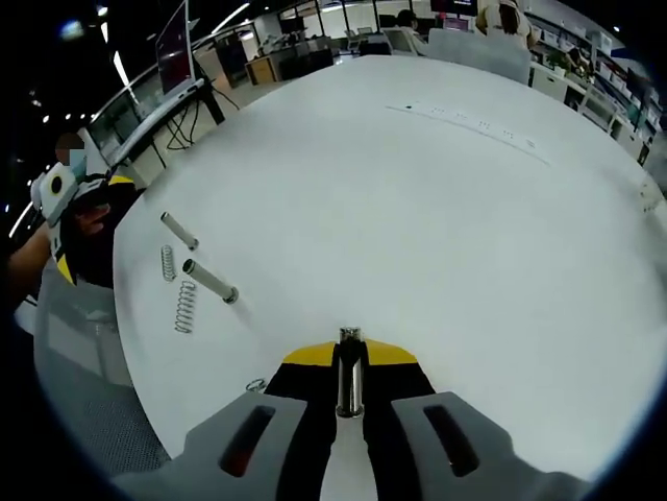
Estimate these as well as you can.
**Camera distance of the spot at x=295, y=113 (cm)? Leave out the unit.**
38.4

**depth of the spot at x=200, y=129
Give it in cm. Leave out the unit.**
274.1

**Am I right that the spot at x=502, y=111 is closer to the camera than the spot at x=307, y=64, or not? Yes or no?**
yes

**How far is the spot at x=505, y=331 from me, looking through this camera (cm)? Leave out the unit.**
11.8

